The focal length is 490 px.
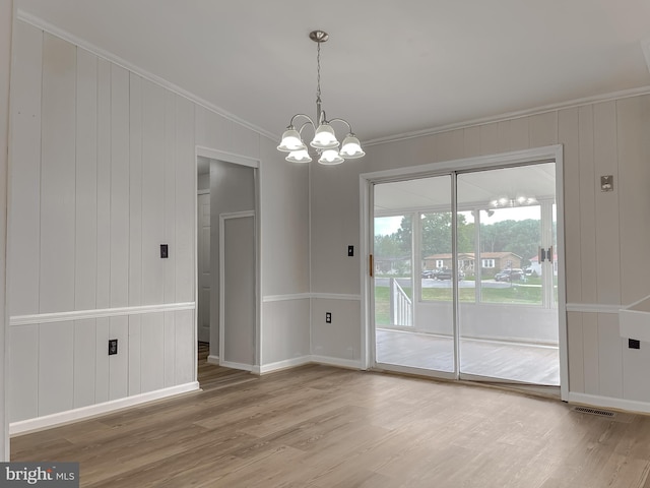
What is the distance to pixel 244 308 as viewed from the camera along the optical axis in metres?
5.61

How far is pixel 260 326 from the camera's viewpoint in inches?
212

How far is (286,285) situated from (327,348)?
3.02 ft

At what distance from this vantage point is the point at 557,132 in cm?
435

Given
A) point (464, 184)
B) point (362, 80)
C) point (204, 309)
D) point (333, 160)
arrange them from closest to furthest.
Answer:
point (333, 160) → point (362, 80) → point (464, 184) → point (204, 309)

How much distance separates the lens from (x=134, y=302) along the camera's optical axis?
4.28 metres

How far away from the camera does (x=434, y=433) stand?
3441 mm

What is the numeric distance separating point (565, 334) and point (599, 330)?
273 millimetres

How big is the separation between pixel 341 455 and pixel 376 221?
306cm

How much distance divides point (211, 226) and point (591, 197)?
13.7 feet

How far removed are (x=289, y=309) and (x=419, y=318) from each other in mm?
1523

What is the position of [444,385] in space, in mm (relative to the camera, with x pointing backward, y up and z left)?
(-4816, -1402, -1181)

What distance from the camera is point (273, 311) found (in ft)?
18.2

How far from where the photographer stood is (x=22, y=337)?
11.7 feet

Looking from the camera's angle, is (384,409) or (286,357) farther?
(286,357)

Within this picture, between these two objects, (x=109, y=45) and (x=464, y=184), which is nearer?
(x=109, y=45)

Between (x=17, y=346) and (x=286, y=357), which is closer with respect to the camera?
(x=17, y=346)

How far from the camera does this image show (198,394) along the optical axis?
4547 millimetres

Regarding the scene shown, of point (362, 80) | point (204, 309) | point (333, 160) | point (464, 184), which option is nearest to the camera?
point (333, 160)

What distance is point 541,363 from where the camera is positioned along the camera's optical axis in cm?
450

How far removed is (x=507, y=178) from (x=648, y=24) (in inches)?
72.1

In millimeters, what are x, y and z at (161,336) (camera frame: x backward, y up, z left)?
(-4477, -846, 1500)

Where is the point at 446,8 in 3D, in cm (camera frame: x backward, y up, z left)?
(-308, 149, -77)
